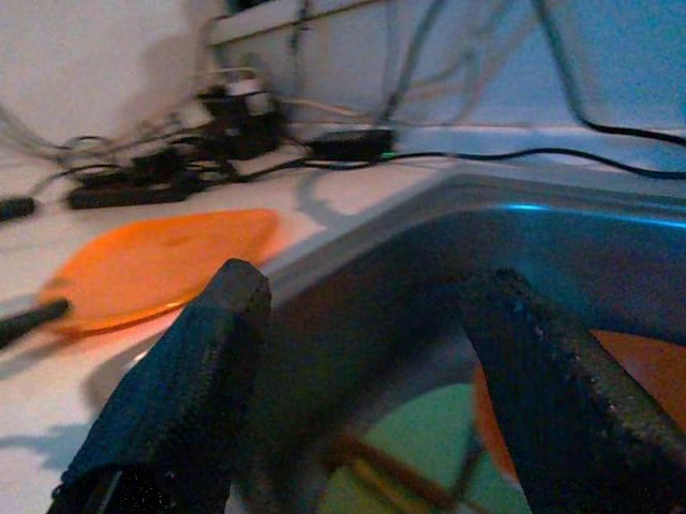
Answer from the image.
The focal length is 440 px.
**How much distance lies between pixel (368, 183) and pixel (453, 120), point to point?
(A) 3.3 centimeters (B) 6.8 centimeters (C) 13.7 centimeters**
C

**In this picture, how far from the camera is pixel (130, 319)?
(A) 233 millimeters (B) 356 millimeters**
B

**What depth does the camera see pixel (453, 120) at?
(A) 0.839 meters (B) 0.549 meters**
B

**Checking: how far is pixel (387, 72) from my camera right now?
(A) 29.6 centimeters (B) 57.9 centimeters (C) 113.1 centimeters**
B

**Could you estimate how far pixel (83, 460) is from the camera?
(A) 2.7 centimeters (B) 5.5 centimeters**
B

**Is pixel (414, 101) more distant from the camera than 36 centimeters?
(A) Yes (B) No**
A

